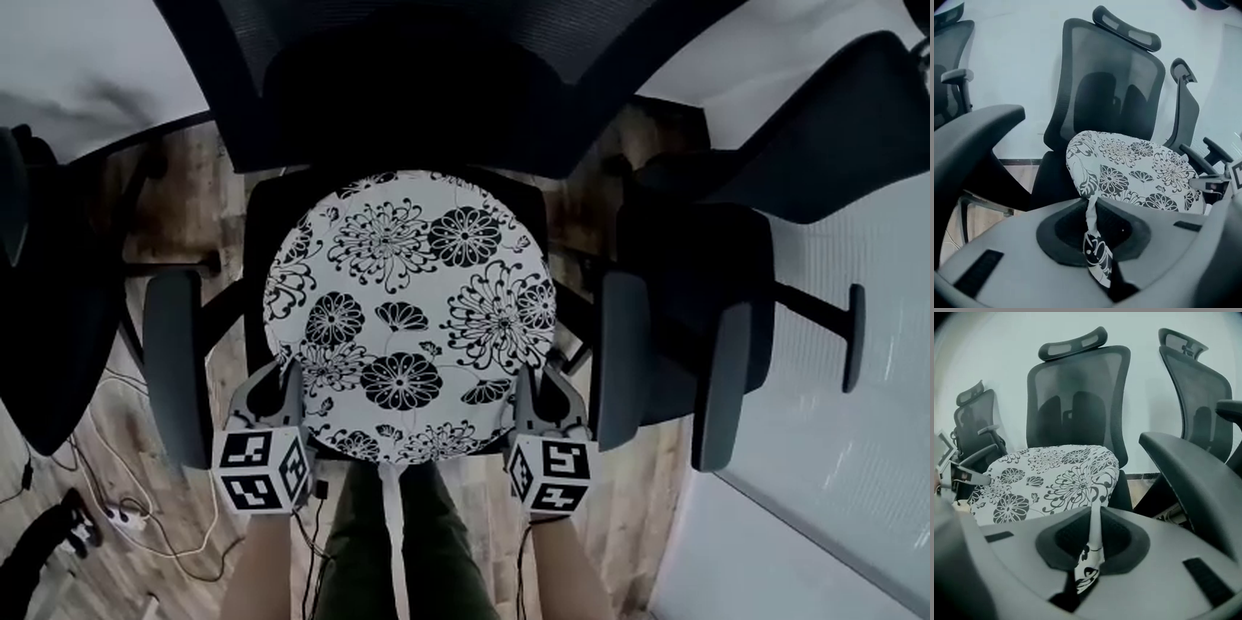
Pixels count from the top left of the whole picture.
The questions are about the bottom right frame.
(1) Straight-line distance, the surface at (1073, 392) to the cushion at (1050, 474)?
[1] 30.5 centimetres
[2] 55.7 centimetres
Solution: 1
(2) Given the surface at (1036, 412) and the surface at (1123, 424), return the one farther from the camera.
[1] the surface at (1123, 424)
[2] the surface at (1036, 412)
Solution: 1
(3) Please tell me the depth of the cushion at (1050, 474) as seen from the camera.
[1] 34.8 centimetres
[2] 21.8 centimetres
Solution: 2
